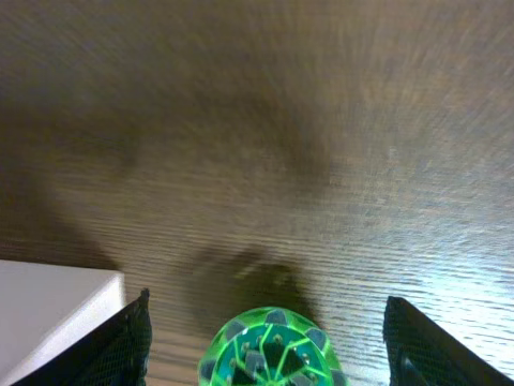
the green round latticed toy at (269, 349) offset from gripper (L/R) ... Right by 0.4 cm
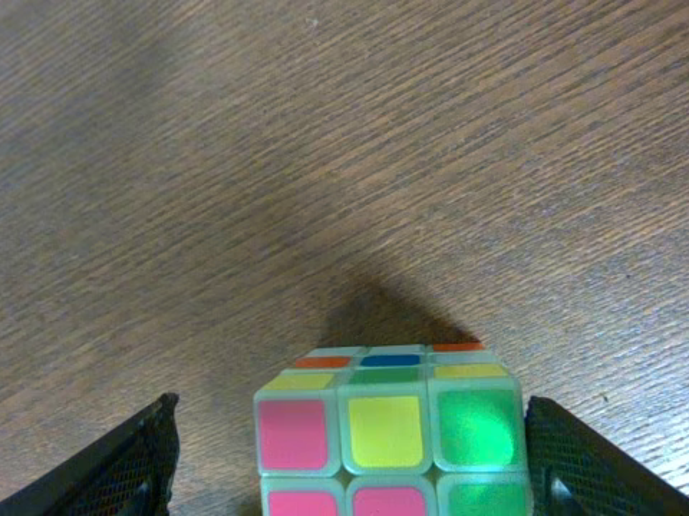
the puzzle cube at (294, 402) offset from gripper (L/R) ... Left by 0.9 cm
